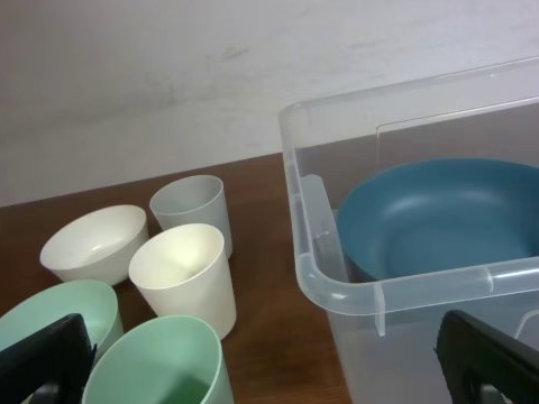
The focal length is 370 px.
**Dragging the teal cup at (161, 368) to the left in the image: away from the centre or toward the centre?**
away from the centre

**If the image were mistakenly rotated 180 degrees, which side of centre would the blue bowl at (450, 213) land on, left or right?**
left

